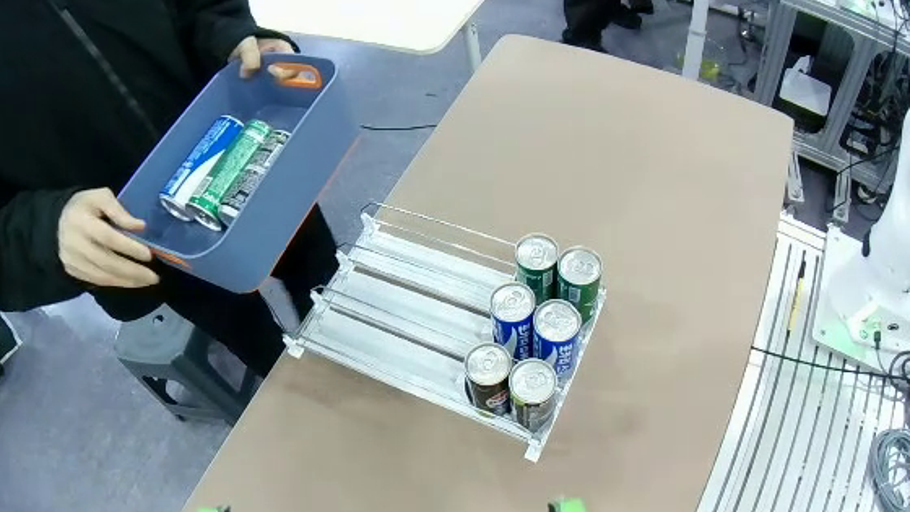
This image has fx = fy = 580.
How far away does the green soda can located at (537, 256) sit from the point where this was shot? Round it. 66 centimetres.
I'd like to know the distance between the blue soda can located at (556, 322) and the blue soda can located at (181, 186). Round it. 47 centimetres.
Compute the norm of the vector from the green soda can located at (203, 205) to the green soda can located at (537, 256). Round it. 40 centimetres.
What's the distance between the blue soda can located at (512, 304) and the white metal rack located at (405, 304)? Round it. 22 centimetres.
